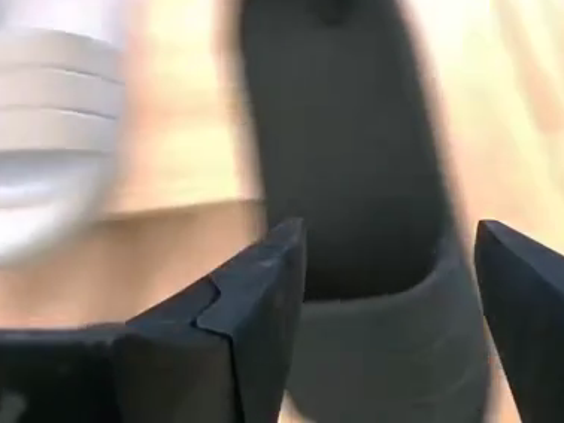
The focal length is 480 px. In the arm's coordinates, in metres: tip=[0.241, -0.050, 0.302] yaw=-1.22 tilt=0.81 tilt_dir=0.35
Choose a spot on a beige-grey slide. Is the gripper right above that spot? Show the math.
Beige-grey slide: at (17, 149)
Going straight down, the gripper lands at: (359, 357)
Offset right in the picture ≈ -0.185 m
Offset up in the picture ≈ 0.088 m
Picture right, in the arm's axes = (cos(yaw), sin(yaw)) = (cos(-1.22), sin(-1.22)) = (0.344, -0.939)
Picture up, in the arm's axes = (-sin(yaw), cos(yaw)) = (0.939, 0.344)
Move = offset right * picture right + offset up * picture up = -0.185 * (0.344, -0.939) + 0.088 * (0.939, 0.344) = (0.019, 0.204) m
Target = tip + move = (0.241, -0.050) + (0.019, 0.204) = (0.260, 0.154) m
Distance to move = sqrt(0.019^2 + 0.204^2) = 0.205 m
Lined up (within 0.02 m)? 0.205 >= 0.02, so no
